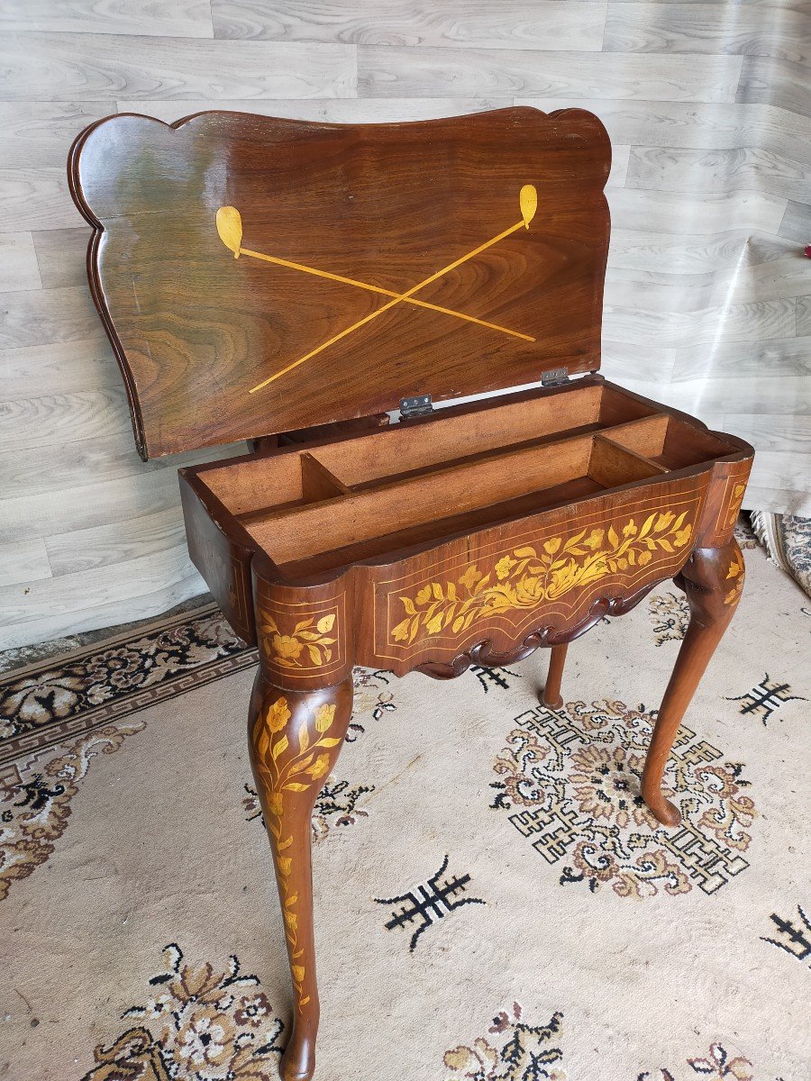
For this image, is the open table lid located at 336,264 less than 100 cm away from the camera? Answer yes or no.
no
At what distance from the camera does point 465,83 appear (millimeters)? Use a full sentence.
From the viewpoint of this photo, point 465,83 is 2256 mm away.
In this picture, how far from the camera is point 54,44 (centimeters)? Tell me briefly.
The distance from the camera to point 54,44 is 194.2 cm.
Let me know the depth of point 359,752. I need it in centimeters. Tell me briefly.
The distance between the lens and point 359,752 is 213.0 cm.
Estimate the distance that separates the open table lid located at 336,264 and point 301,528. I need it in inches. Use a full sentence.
Measured in 3D, the distance from the open table lid located at 336,264 to point 301,528 is 15.2 in.
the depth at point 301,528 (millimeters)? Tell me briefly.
Measured from the camera, point 301,528 is 1610 mm away.
